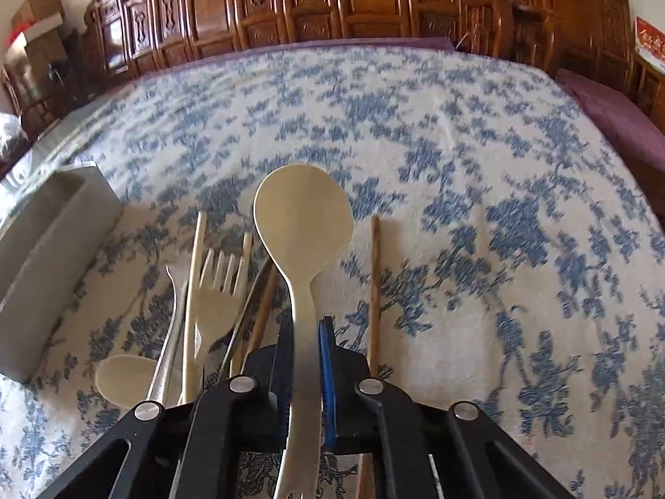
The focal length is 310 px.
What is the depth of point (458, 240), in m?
0.18
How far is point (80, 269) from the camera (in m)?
0.21
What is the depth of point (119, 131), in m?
0.42
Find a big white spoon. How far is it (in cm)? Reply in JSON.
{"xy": [300, 208], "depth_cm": 15.7}
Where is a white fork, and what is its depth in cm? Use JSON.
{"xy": [217, 297], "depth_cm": 16.5}
